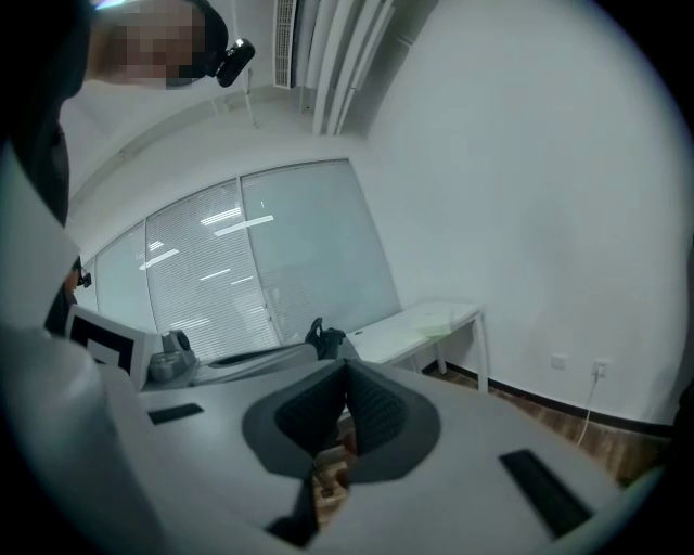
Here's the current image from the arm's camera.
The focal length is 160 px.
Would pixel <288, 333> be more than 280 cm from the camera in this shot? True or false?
false

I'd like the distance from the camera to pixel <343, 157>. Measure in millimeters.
approx. 1481 mm

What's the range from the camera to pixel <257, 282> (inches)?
approx. 46.5 in

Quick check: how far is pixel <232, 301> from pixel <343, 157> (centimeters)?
approx. 171.0 cm

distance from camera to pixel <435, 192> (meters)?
approx. 1.043 m

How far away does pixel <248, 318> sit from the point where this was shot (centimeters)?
approx. 113.1 cm

